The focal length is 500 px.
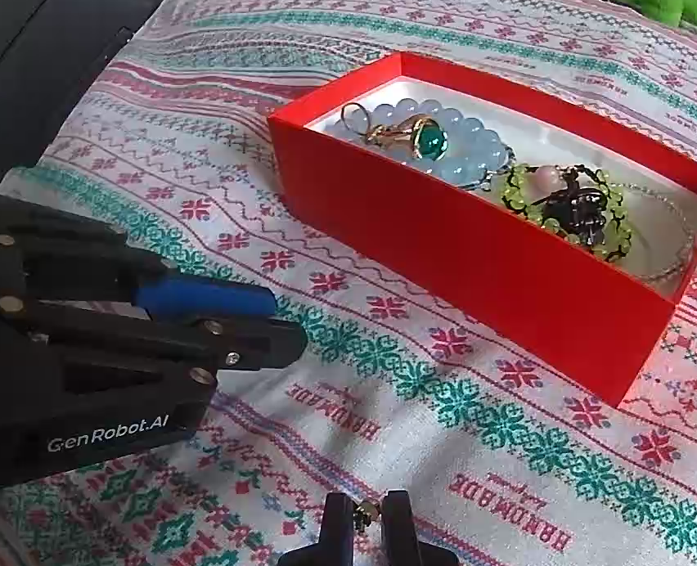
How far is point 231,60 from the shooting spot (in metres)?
0.385

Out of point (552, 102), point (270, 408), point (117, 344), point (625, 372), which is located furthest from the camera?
point (552, 102)

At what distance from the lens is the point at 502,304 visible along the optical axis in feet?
0.577

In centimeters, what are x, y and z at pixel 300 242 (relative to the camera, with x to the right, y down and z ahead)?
(-2.2, -1.9, 23.5)

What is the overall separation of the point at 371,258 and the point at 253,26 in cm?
38.9

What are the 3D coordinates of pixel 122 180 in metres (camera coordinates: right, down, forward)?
(-0.126, -0.062, 0.261)

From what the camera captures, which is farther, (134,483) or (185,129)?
(185,129)

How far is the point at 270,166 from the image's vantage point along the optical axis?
0.882 ft

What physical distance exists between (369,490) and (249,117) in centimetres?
23.6

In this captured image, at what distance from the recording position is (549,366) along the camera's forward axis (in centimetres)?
17.3

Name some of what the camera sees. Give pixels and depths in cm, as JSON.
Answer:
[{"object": "green stone", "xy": [423, 135], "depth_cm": 20.0}, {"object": "open red box", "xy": [473, 269], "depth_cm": 17.7}]

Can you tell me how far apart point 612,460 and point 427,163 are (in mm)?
132

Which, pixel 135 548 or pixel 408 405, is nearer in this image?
pixel 135 548

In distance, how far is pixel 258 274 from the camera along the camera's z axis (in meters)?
0.219

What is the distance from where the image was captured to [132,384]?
0.340 feet

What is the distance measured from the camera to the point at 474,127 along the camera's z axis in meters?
0.214

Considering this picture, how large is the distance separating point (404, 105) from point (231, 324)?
138 millimetres

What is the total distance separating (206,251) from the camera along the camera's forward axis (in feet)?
0.759
